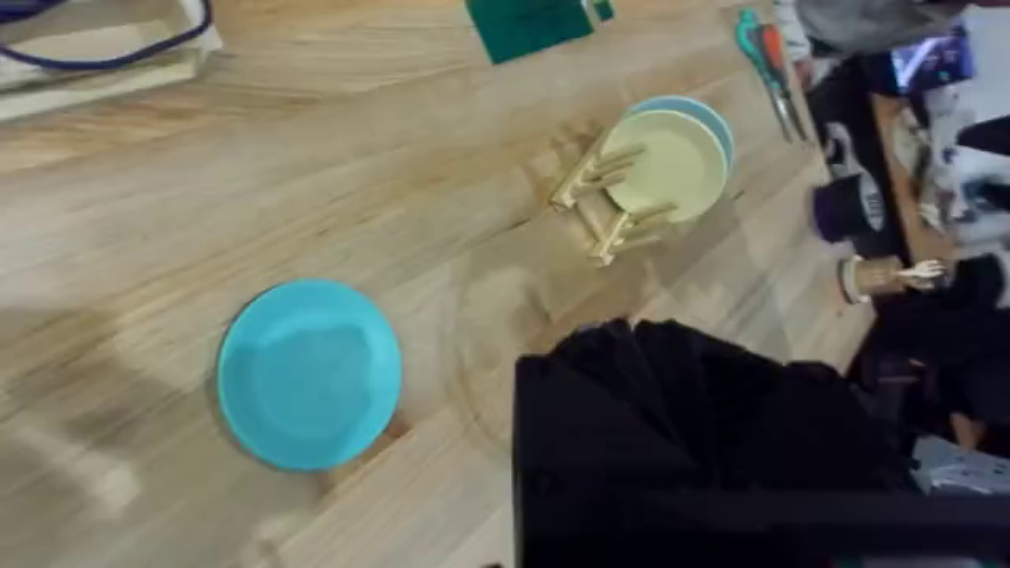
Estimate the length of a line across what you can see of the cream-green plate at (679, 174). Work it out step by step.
Physical size: about 9.3 cm
Opposite edges: (654, 208), (676, 112)
Size in the image = sqrt((676 - 654)^2 + (208 - 112)^2) = 98 px
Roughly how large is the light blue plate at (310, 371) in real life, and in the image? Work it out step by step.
Physical size: about 11.4 cm
Opposite edges: (310, 280), (310, 469)
Size in the image = 469 - 280 = 189 px
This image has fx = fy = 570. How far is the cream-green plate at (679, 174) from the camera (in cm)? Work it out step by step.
Depth = focal length * physical size / size in the image = 570 * 9.3 / 98 = 54.1 cm
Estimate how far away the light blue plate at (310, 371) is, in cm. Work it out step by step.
Depth = focal length * physical size / size in the image = 570 * 11.4 / 189 = 34.4 cm
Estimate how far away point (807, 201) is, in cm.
90.4
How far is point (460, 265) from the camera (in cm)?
44.7
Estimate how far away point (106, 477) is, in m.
0.28
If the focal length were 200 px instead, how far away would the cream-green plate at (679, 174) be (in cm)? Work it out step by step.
Depth = focal length * physical size / size in the image = 200 * 9.3 / 98 = 19.0 cm
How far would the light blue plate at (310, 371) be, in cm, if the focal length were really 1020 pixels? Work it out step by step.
Depth = focal length * physical size / size in the image = 1020 * 11.4 / 189 = 61.5 cm
